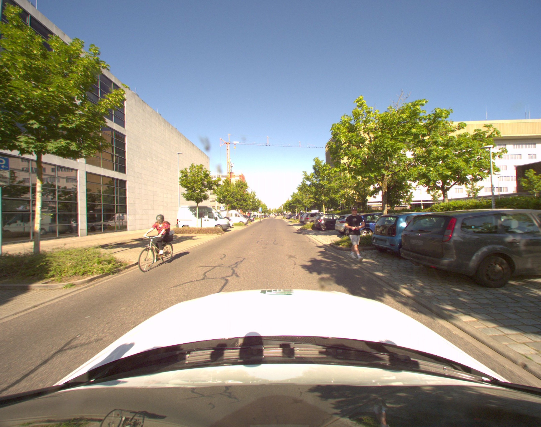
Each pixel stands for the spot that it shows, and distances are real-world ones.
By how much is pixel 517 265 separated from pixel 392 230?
2908mm

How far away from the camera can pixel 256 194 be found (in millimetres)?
62227

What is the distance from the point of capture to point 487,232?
4067 millimetres

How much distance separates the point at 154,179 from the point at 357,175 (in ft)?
85.2

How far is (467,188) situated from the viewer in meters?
32.0

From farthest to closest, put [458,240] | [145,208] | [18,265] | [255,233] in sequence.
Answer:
1. [145,208]
2. [255,233]
3. [18,265]
4. [458,240]

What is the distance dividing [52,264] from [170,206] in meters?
26.7

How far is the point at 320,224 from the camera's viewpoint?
18.1 metres

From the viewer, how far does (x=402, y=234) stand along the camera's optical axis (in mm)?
5314

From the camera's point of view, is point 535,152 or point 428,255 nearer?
point 428,255

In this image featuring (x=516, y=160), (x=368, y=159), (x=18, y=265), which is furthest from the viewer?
(x=516, y=160)

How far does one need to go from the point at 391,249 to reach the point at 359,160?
15.3ft

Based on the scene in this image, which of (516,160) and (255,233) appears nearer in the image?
(255,233)

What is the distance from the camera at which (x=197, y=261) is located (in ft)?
22.6

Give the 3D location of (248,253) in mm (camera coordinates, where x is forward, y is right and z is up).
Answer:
(8096, -1025, -1636)

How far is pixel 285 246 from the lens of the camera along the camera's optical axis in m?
9.61

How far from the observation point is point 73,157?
6.28 m

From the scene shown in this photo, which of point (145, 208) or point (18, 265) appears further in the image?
point (145, 208)

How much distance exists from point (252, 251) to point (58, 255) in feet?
19.4

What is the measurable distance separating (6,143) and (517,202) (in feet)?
67.0

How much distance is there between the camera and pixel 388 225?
6914mm

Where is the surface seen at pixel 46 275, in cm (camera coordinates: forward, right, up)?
(517, -581, -161)

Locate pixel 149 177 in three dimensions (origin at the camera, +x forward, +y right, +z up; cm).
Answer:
(2528, -1561, 427)
